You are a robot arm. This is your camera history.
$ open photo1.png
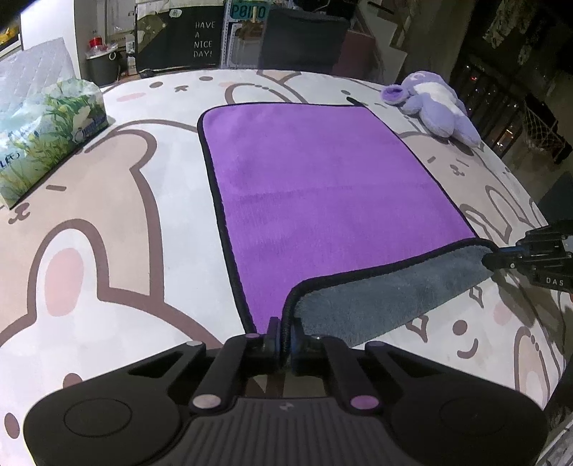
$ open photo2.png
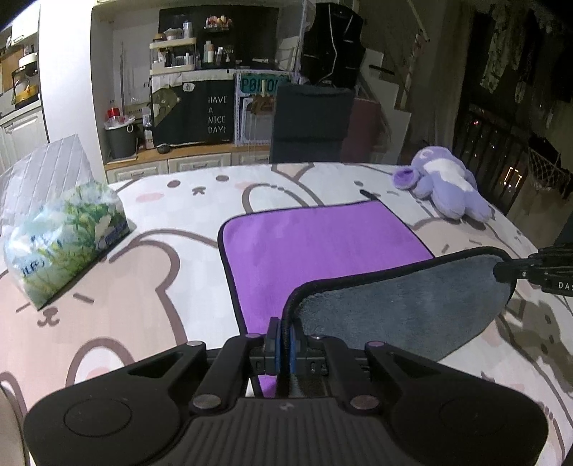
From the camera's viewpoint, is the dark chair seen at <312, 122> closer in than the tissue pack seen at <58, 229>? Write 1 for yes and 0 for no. 0
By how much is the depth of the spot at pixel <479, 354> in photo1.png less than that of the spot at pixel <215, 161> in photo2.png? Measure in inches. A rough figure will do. 67
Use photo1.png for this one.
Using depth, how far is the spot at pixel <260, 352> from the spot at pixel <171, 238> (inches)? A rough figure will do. 6
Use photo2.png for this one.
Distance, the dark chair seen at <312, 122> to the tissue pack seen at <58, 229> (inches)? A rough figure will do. 43
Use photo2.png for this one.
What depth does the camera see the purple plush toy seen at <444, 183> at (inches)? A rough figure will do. 18
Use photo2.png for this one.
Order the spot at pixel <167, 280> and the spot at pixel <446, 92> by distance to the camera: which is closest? spot at pixel <167, 280>
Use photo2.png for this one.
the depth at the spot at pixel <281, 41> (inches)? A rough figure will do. 64
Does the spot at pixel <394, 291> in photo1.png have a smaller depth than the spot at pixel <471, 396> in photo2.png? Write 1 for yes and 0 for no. 0
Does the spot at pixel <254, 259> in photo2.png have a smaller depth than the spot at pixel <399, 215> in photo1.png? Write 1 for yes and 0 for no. 0
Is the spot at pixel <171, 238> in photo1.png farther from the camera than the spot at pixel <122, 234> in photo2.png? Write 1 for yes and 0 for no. 0
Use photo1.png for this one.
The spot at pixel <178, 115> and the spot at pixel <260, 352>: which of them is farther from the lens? spot at pixel <178, 115>
